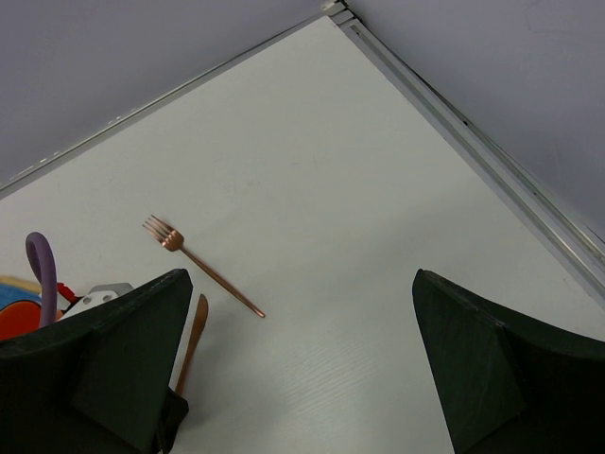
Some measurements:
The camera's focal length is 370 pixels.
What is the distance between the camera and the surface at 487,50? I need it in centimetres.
40.8
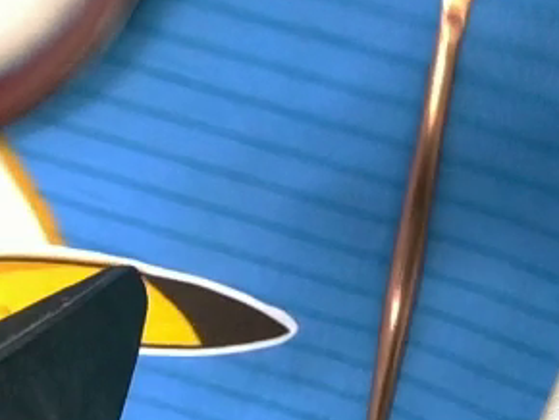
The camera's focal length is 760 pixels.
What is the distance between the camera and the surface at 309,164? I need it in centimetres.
22.0
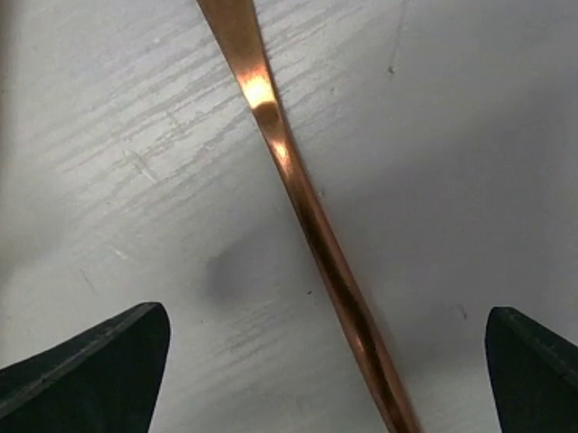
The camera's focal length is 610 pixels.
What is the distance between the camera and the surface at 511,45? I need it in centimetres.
14.6
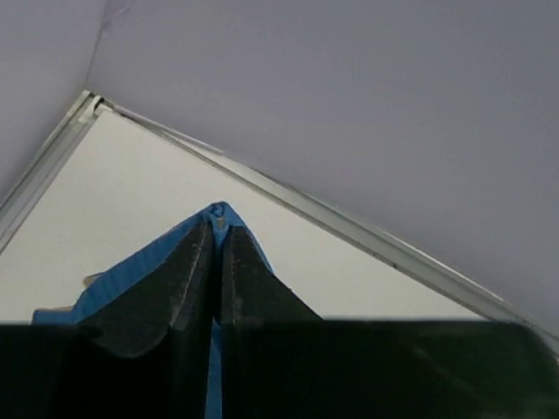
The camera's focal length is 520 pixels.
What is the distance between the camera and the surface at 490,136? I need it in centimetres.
59.0
